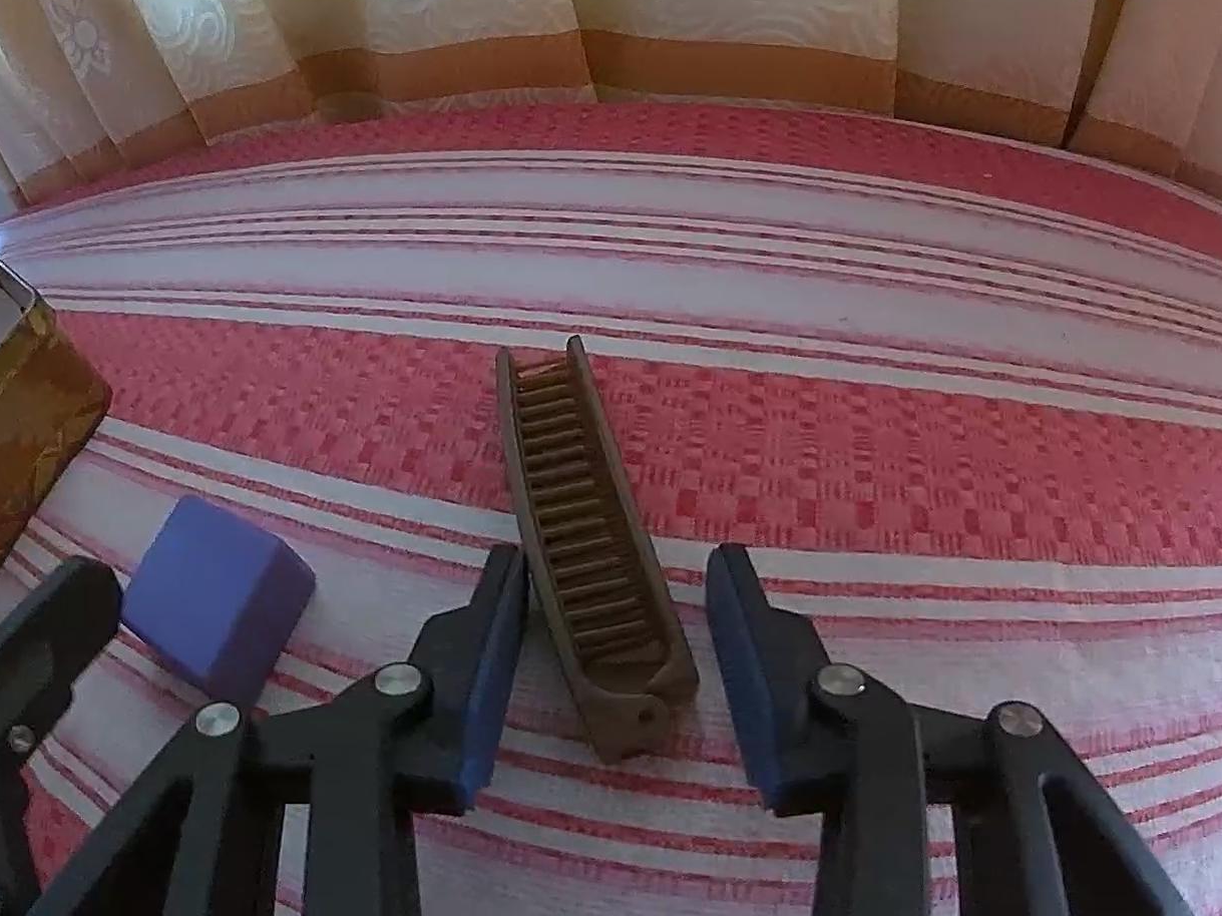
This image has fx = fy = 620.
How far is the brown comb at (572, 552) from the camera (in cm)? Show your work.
Physical size ≈ 2.3 cm
Edges: (529, 568), (644, 528)
Apparent size = √((644 − 529)² + (568 − 528)²) = 122 px
Depth = focal length × physical size ÷ apparent size = 620 × 2.3 ÷ 122 = 11.7 cm
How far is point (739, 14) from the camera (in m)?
0.236
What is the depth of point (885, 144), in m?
0.244
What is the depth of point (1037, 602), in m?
0.113
